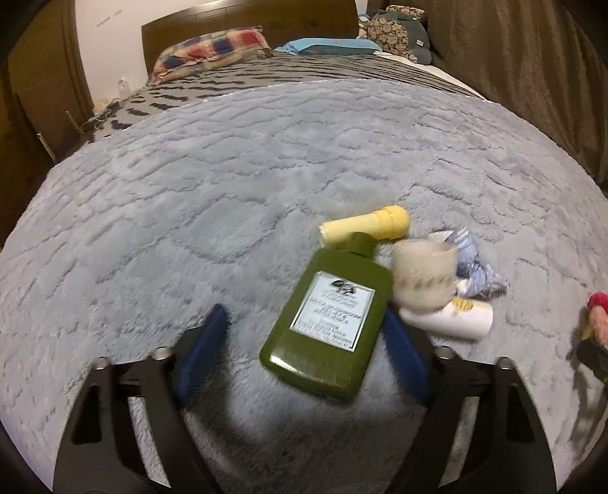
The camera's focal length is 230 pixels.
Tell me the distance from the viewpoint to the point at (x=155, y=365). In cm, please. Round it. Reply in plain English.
About 6 centimetres.
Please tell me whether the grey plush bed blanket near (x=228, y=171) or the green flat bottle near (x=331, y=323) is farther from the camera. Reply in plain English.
Probably the grey plush bed blanket.
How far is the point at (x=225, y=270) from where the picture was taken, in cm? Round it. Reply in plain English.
13 centimetres or so.
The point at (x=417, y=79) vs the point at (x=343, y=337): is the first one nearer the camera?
Nope.
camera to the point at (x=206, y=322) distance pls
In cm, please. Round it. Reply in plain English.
That's 9 centimetres.
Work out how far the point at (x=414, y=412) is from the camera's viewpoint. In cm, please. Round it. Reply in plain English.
Estimated at 8 centimetres.
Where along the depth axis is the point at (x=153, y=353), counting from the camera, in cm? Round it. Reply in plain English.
7 centimetres from the camera.
